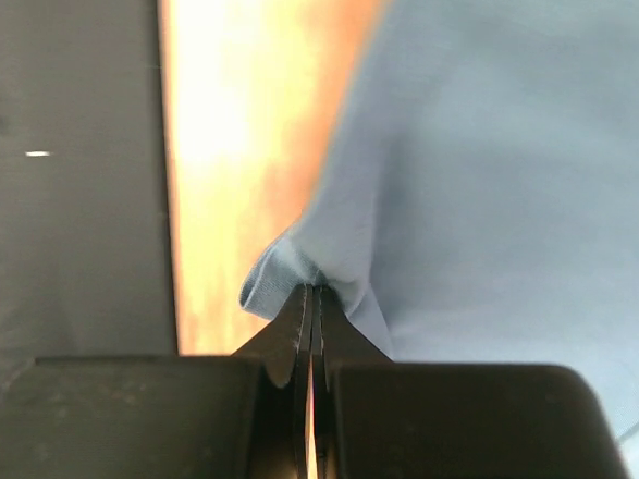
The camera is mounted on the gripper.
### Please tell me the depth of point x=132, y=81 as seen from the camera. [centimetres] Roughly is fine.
Around 12 cm

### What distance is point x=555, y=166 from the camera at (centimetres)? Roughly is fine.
Around 13 cm

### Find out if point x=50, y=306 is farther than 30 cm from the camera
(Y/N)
N

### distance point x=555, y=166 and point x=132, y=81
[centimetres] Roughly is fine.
Around 13 cm

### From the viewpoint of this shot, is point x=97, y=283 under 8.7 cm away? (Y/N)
N

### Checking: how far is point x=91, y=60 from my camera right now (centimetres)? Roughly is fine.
Around 11 cm

